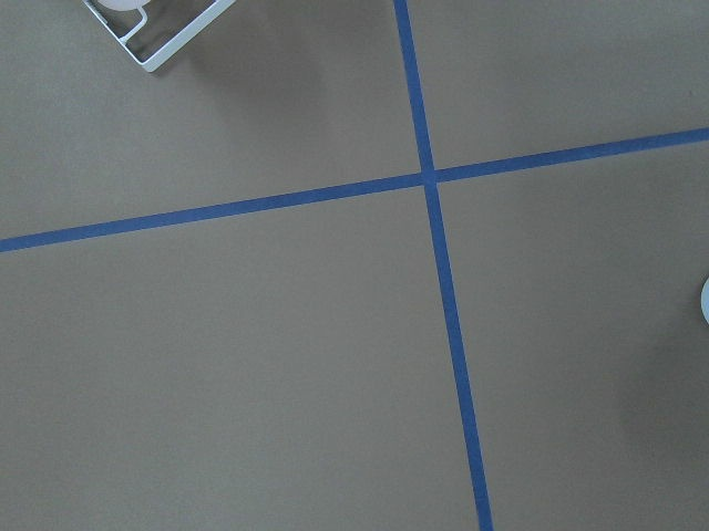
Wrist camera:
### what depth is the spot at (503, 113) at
39.4 centimeters

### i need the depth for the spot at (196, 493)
39.4 centimeters

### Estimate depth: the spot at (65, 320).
40.6 centimeters

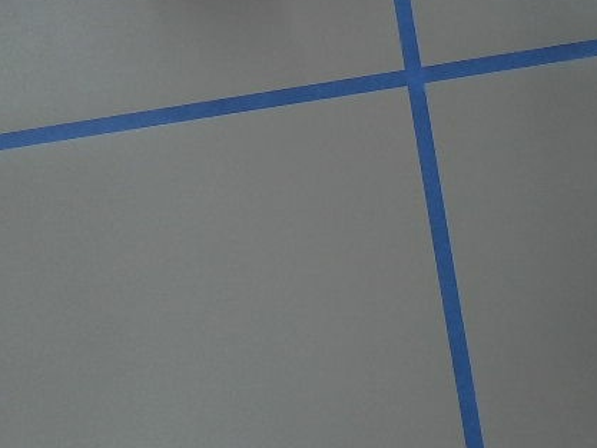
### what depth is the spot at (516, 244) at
38.8 centimeters

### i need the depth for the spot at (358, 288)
39.6 centimeters

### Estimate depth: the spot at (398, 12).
39.4 centimeters

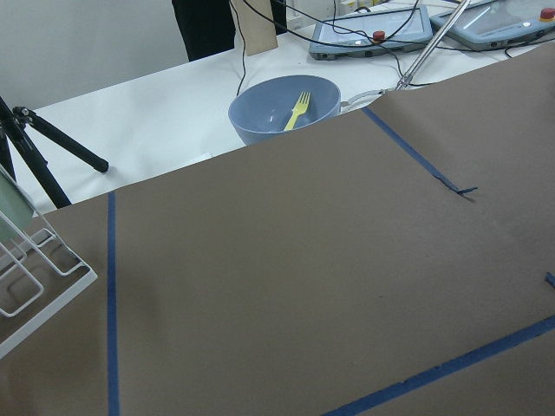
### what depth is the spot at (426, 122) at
55.8 centimeters

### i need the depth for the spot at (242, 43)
112.8 centimeters

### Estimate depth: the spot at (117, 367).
37.2 centimeters

